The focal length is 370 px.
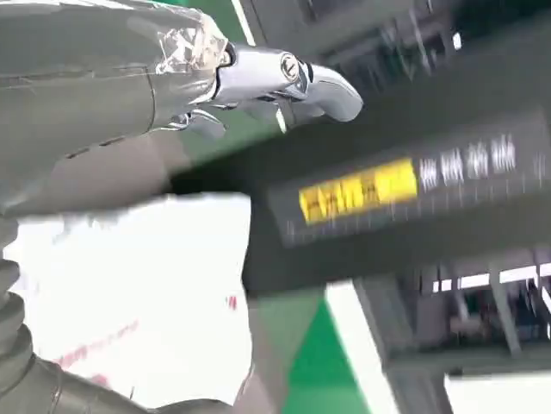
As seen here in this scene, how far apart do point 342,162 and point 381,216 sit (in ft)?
0.158

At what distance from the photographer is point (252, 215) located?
30.9cm

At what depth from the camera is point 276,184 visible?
0.292 meters

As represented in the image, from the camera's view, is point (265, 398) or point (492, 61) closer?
point (492, 61)

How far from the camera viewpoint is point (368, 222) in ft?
0.896

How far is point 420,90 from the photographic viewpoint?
0.234 meters

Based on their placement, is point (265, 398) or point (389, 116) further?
point (265, 398)

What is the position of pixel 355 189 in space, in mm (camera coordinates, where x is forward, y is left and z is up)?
(269, -58, 13)

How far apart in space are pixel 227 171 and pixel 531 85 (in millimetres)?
212

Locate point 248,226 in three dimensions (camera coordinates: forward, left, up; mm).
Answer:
(309, 23, -16)

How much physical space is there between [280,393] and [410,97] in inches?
12.62

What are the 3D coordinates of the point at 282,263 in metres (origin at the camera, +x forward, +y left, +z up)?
(0.311, -0.006, -0.048)

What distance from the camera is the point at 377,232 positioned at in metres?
0.273

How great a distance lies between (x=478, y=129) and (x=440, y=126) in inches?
0.85

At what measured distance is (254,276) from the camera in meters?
0.326

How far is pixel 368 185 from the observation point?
265 millimetres

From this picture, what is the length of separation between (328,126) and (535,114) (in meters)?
0.123

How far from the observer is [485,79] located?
217 mm

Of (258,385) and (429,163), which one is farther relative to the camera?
(258,385)

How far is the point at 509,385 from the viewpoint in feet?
5.692

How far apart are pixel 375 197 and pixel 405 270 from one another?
0.195 feet
